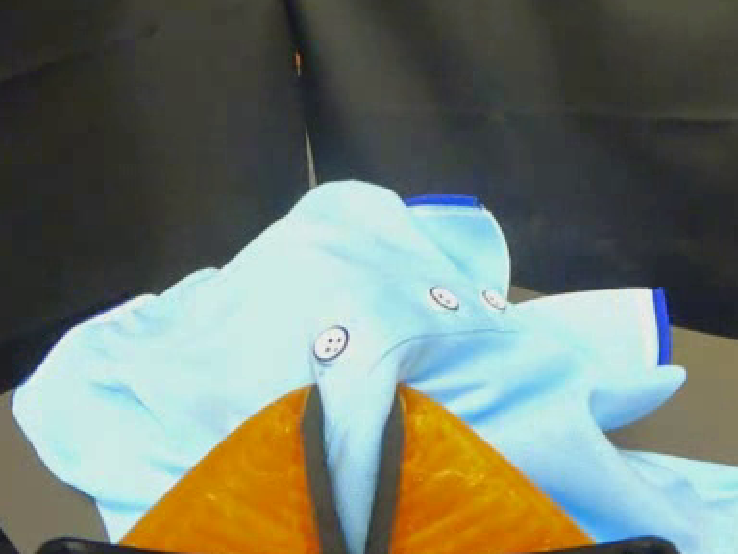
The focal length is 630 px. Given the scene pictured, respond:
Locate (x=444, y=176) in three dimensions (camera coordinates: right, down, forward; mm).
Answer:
(107, -160, 866)

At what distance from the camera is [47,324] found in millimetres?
745

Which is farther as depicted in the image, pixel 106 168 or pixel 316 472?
pixel 106 168

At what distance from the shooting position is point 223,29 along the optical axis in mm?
713

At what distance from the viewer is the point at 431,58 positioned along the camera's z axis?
0.763 meters

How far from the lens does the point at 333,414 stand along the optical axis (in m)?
0.134

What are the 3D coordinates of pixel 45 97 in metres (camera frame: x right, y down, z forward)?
(-0.377, -0.219, 0.630)

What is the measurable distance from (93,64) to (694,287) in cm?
84.6

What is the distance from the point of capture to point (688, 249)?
2.519ft

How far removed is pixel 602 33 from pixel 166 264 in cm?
64.8

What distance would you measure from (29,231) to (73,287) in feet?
0.338

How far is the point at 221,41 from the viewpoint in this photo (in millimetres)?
719

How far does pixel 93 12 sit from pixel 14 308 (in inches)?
16.99

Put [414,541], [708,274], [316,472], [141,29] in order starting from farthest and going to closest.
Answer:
[708,274] > [141,29] > [316,472] > [414,541]

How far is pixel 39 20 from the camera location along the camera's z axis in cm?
58.6

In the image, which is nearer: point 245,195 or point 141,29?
point 141,29

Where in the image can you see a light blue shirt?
(368, 329)

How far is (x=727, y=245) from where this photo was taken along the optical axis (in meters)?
0.733
